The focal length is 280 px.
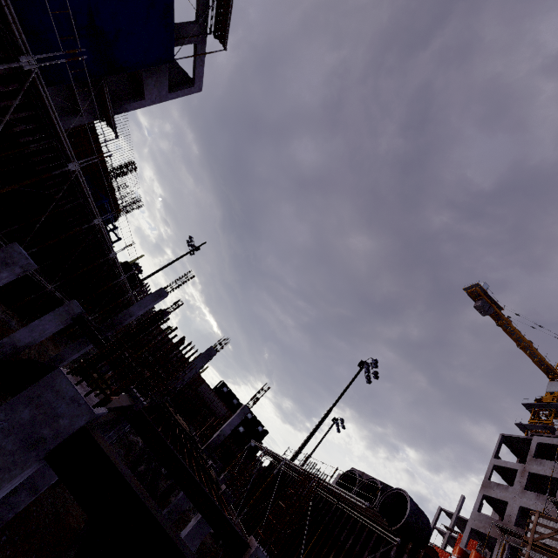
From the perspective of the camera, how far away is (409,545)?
891 cm

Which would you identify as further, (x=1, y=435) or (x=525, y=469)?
(x=525, y=469)

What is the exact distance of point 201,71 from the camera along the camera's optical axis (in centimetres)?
2002

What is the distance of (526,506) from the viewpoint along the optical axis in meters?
28.8

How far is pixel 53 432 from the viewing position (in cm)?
262

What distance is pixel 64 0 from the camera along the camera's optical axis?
10914mm

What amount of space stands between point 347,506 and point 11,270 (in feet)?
48.1

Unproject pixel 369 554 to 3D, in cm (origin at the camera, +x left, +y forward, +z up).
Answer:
(-312, 966, -955)

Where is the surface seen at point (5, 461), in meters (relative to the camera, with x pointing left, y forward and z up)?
(2.40, 2.45, -1.60)

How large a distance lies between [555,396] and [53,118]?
239 ft

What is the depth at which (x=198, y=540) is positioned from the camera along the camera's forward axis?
1029 centimetres

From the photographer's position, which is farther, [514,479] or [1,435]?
[514,479]

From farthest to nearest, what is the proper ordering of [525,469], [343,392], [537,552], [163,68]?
[525,469], [343,392], [163,68], [537,552]

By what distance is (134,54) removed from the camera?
14281mm

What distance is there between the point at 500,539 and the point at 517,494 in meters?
4.97

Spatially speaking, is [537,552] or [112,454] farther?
[537,552]

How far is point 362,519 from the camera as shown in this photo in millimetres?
11016

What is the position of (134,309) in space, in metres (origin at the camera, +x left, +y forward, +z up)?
(8.86, 17.14, -1.90)

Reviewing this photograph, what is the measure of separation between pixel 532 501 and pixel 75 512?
41.1 meters

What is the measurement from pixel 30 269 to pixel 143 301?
32.3 feet

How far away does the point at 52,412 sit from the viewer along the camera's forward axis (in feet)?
8.75

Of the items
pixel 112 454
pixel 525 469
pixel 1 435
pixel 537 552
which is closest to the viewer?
pixel 1 435

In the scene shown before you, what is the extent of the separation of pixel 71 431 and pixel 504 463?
1879 inches
